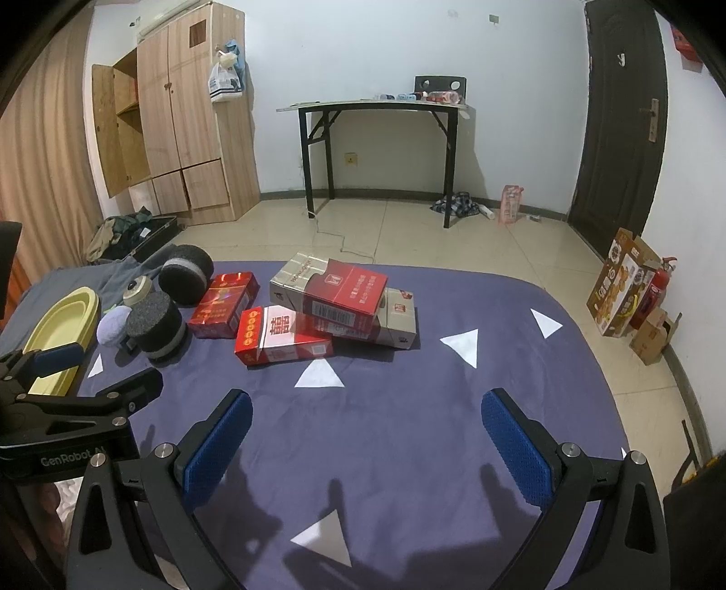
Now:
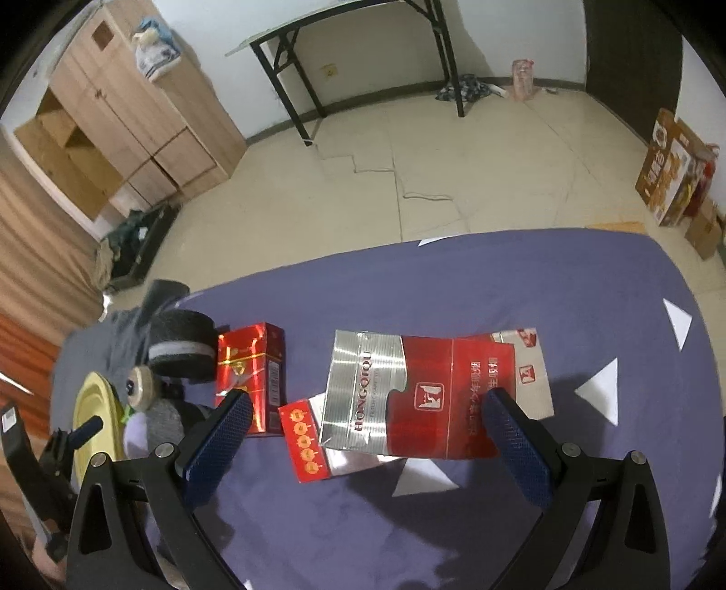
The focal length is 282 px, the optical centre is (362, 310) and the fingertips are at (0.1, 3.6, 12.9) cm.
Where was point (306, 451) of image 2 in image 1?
[249, 332]
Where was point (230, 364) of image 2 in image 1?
[217, 290]
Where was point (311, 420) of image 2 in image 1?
[260, 317]
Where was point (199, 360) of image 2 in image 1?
[197, 283]
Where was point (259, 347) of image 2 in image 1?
[243, 281]
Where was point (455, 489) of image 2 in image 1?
[338, 387]
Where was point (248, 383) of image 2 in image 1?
[226, 297]
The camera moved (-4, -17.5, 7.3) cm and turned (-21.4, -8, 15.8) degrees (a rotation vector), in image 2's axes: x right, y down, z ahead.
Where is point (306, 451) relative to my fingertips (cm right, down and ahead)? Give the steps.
Match in image 1: (249, 332)
Lens distortion: large, but it mostly cancels out here
Without the rotation = (249, 332) rotated by (21.4, 8, -15.8) degrees = (286, 251)
Disparity in y = 251 - 451 = -200 px
Pixels from centre = 251 - 310 = -59 px
Depth = (focal length · move down - pixels from centre · move ahead) / disparity = (282 · (-17.5) - (-59) · 7.3) / (-200) = (-4935 - (-430.7)) / (-200) = -4504.3 / (-200) = 22.5 cm
Right of the camera ≈ -4.9 cm
Down from the camera ≈ 12.6 cm
Offset = (right, down, depth) - fingertips = (-4.9, 12.6, 22.5) - (0.1, 3.6, 12.9) = (-5.0, 9.0, 9.6) cm
Is that point where the fingertips would close? no
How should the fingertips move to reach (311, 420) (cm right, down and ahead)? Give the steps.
Match in image 1: (260, 317)
Lens distortion: small
Without the rotation = (260, 317) rotated by (21.4, 8, -15.8) degrees = (290, 234)
Disparity in y = 234 - 420 = -186 px
Pixels from centre = 234 - 310 = -76 px
Depth = (focal length · move down - pixels from centre · move ahead) / disparity = (282 · (-17.5) - (-76) · 7.3) / (-186) = (-4935 - (-554.8)) / (-186) = -4380.2 / (-186) = 23.5 cm
Right of the camera ≈ -4.6 cm
Down from the camera ≈ 9.8 cm
Offset = (right, down, depth) - fingertips = (-4.6, 9.8, 23.5) - (0.1, 3.6, 12.9) = (-4.7, 6.2, 10.6) cm
Is that point where the fingertips would close? no
